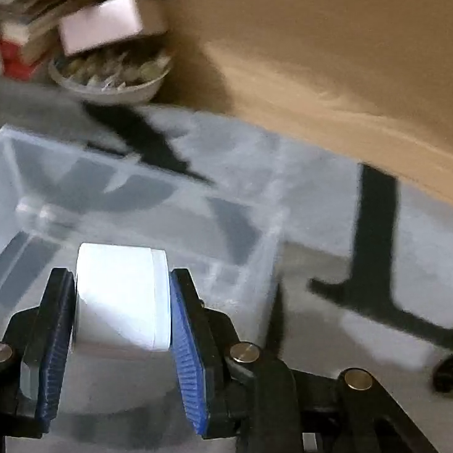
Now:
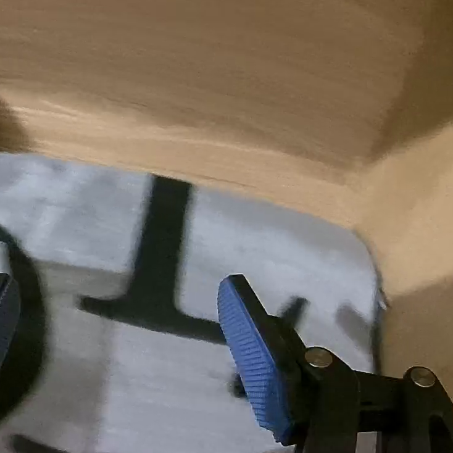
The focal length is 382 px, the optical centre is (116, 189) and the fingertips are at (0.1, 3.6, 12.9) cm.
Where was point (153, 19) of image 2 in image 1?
[383, 5]
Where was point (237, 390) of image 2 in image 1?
[436, 385]
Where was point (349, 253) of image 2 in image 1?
out of view
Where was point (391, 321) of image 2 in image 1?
out of view
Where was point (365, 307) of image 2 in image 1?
out of view
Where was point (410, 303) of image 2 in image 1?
out of view
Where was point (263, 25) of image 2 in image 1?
out of view
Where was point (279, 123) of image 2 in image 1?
out of view
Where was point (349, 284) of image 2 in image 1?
out of view
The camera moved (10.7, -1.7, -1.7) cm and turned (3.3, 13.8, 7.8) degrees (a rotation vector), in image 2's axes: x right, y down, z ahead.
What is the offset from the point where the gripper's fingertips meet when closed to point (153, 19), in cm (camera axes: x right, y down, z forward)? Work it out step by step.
In image 1: (383, 5)
Lens distortion: too large to triangulate
Depth by eye ~ 29.3 cm
Right of the camera ~ 3.1 cm
Down from the camera ~ -14.1 cm
From the fingertips = (right, down, depth) - fingertips = (3.1, -14.1, 29.3) - (0.1, 3.6, 12.9) = (3.0, -17.7, 16.4) cm
If I closed now, would that point be between the fingertips? no
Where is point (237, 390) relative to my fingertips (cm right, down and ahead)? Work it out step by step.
In image 1: (436, 385)
Lens distortion: too large to triangulate
Depth by eye ~ 22.4 cm
Right of the camera ~ 8.2 cm
Down from the camera ~ 13.7 cm
From the fingertips = (right, down, depth) - fingertips = (8.2, 13.7, 22.4) - (0.1, 3.6, 12.9) = (8.1, 10.1, 9.5) cm
If I closed now, would that point be between the fingertips? no
